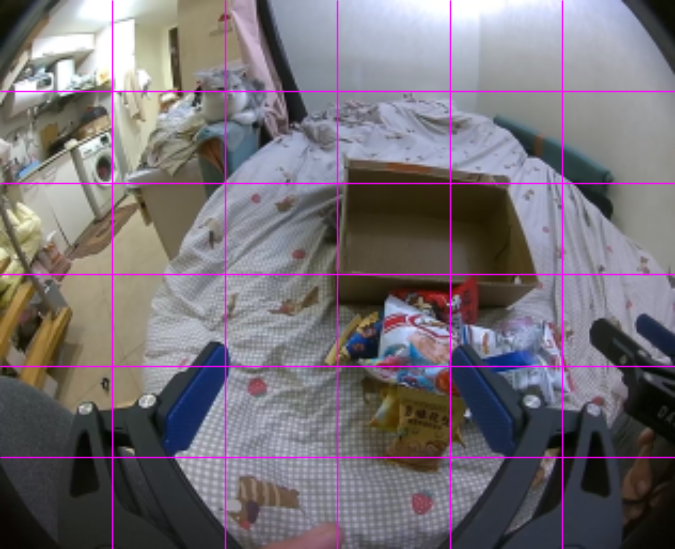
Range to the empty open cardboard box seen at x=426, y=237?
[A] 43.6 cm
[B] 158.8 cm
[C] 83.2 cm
A
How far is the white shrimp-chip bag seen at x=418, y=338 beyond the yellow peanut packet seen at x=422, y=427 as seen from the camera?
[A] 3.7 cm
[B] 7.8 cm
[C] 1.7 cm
A
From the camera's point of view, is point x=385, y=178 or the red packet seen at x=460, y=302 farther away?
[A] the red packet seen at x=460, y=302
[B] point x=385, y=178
B
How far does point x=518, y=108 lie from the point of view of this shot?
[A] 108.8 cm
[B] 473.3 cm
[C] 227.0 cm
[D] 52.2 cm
A
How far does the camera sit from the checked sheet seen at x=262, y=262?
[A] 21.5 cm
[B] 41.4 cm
B
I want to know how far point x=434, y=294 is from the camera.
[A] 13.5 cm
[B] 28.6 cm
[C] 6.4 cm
B
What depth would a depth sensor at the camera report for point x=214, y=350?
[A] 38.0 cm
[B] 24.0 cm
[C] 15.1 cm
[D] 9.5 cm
D
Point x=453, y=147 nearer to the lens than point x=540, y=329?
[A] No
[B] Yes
A
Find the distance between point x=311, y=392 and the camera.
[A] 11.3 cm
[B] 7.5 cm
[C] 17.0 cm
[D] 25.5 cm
D
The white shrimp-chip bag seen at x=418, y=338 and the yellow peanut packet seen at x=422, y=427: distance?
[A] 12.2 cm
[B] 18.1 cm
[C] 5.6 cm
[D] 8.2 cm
D
